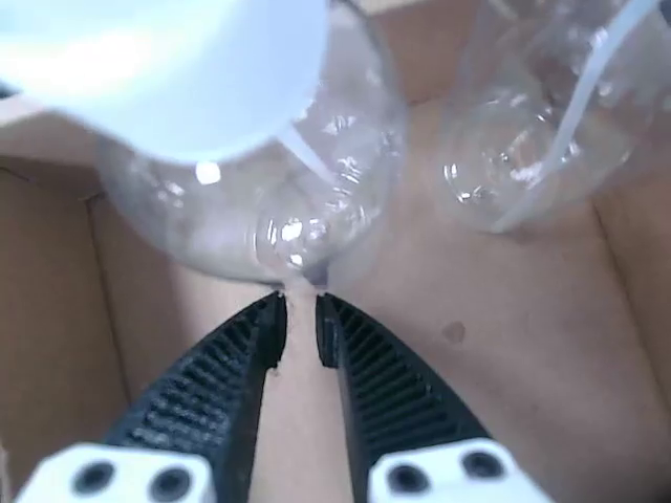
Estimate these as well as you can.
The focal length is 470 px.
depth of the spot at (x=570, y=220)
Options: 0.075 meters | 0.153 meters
0.153 meters
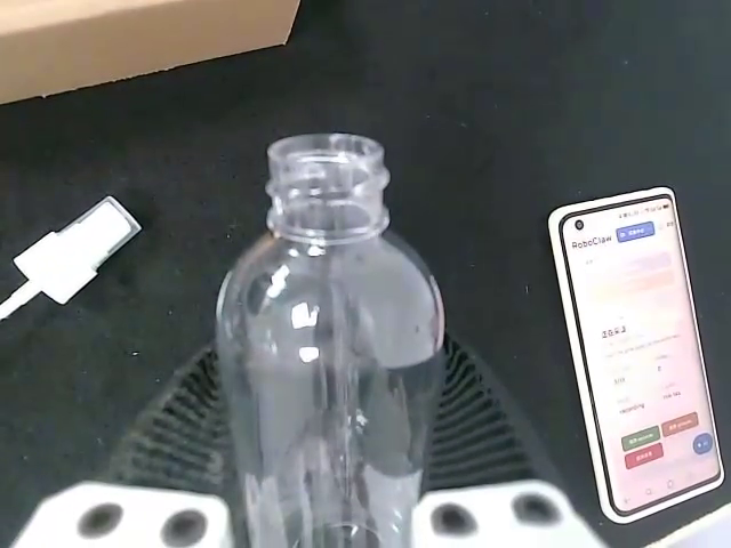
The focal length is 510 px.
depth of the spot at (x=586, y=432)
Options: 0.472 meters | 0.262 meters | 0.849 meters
0.262 meters
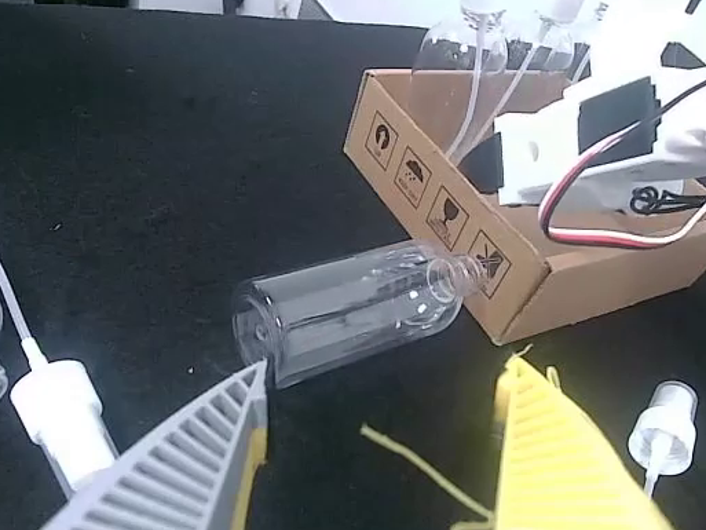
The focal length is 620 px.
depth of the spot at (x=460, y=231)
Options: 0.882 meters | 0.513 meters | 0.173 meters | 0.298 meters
0.298 meters
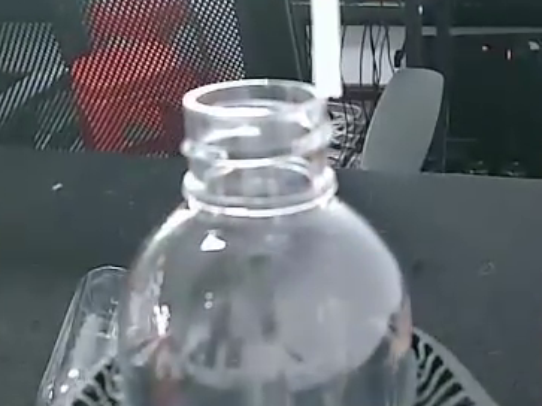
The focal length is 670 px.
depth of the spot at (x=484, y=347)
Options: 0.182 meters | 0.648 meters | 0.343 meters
0.343 meters
